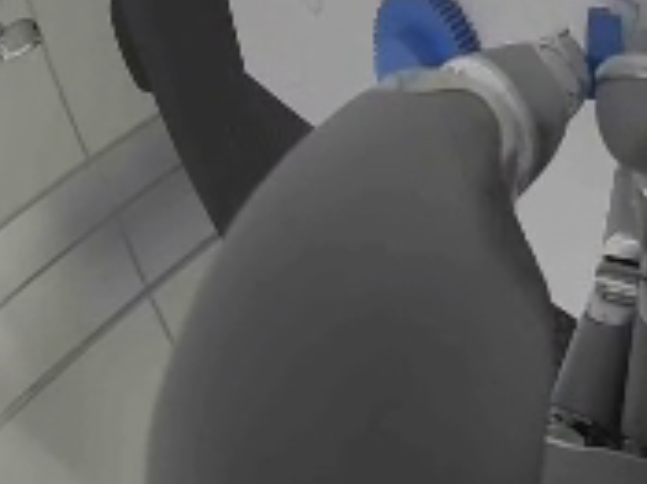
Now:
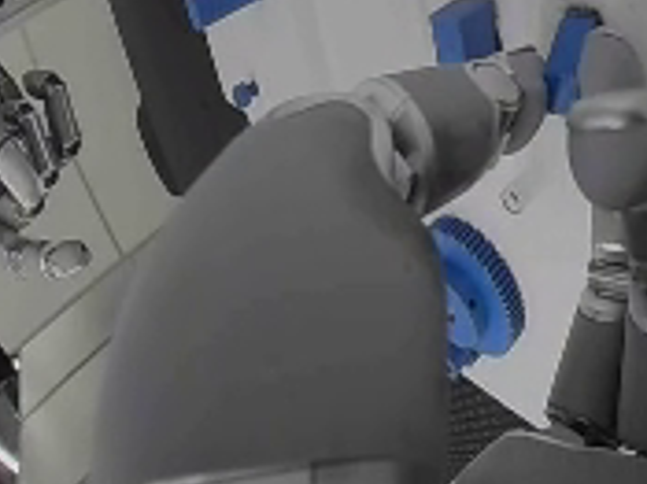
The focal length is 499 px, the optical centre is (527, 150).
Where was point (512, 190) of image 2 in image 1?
out of view
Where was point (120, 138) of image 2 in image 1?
[94, 30]
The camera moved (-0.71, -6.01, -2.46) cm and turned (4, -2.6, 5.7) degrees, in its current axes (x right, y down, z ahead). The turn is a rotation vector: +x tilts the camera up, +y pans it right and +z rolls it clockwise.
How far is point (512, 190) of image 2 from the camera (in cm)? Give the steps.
Same point in image 1: out of view, so can't triangulate
Depth ≈ 16.8 cm
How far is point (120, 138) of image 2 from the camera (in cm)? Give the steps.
Same point in image 1: (94, 30)
Lens distortion: too large to triangulate
Depth ≈ 153.2 cm
